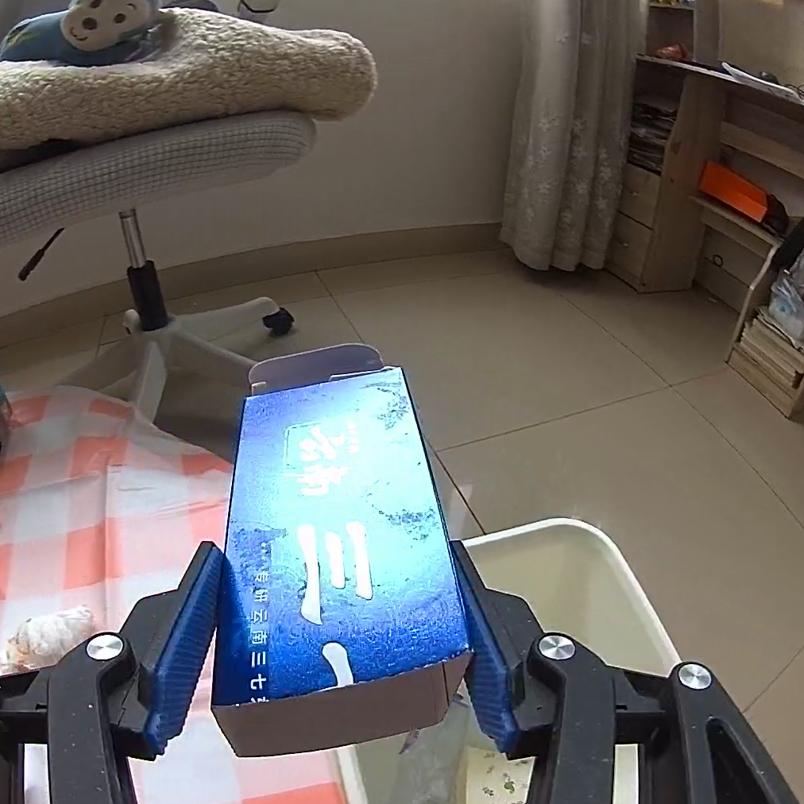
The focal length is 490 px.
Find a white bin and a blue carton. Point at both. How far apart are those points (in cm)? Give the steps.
White bin: pixel (570, 571), depth ≈ 34.6 cm
Blue carton: pixel (340, 643), depth ≈ 9.3 cm
Difference across the image ≈ 19.8 cm
Depth difference = 34.6 - 9.3 = 25.3 cm
Distance = √(difference across the image² + depth difference²) = √(19.8² + 25.3²) = 32.1 cm
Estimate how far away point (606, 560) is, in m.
0.314
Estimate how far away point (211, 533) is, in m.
0.353
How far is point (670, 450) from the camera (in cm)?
74.8
